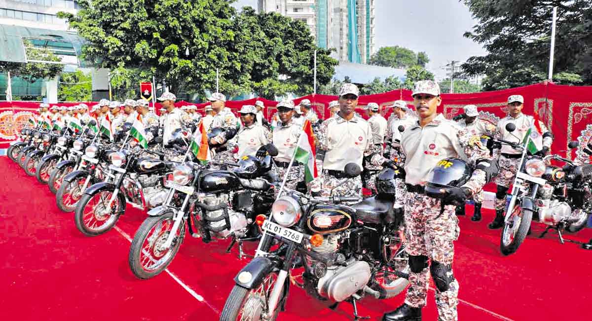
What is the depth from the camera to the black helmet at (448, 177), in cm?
257.6
